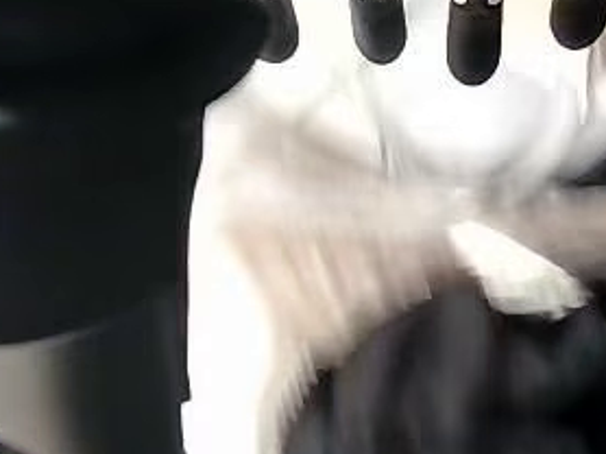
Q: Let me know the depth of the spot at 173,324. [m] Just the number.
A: 0.081
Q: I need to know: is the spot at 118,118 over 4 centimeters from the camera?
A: Yep
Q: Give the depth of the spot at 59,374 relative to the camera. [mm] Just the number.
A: 75
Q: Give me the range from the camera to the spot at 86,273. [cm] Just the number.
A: 6.8
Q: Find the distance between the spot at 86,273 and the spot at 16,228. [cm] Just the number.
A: 0.9
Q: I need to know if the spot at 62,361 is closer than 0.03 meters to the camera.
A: Nope
